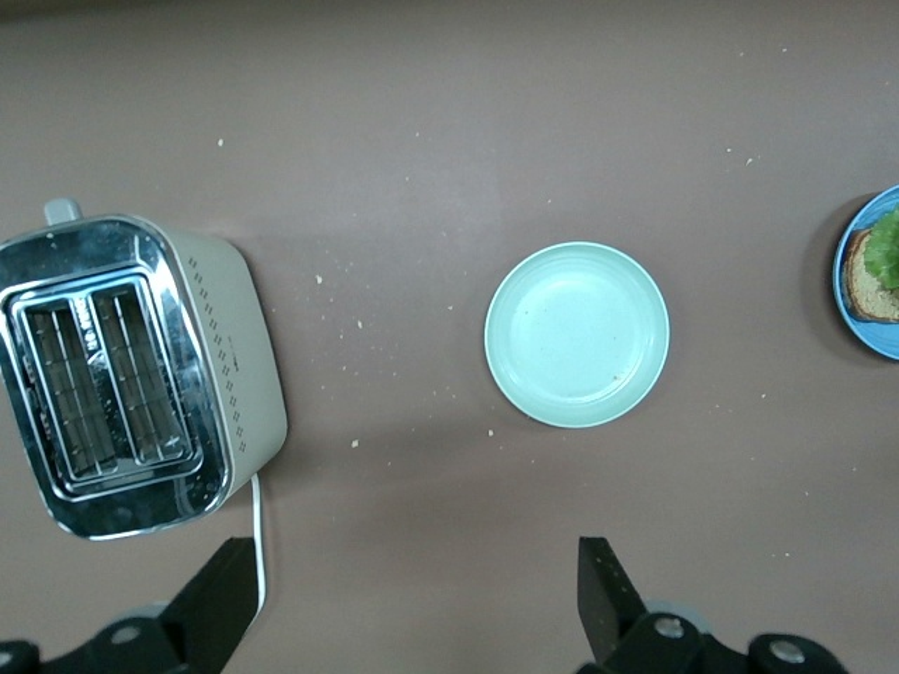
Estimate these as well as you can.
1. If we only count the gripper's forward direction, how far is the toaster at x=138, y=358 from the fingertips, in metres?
0.269 m
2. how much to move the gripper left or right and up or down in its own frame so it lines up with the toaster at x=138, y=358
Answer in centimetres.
left by 24.1 cm and up by 2.6 cm
